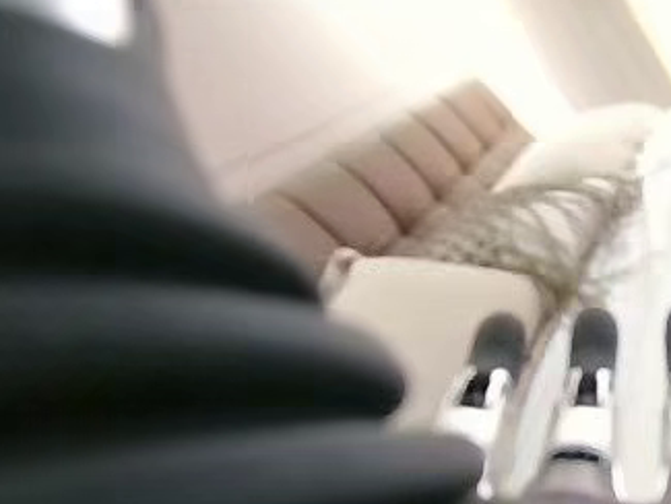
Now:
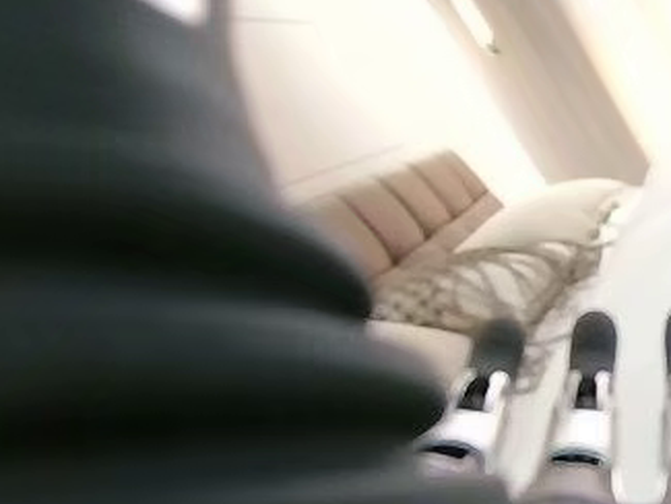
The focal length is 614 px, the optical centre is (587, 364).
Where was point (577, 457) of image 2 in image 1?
on the gripper
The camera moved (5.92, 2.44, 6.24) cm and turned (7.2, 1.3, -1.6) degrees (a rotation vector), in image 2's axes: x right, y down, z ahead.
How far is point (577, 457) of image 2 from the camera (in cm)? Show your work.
Same point in image 1: it moves with the camera, so can't triangulate
Depth ≈ 11.3 cm
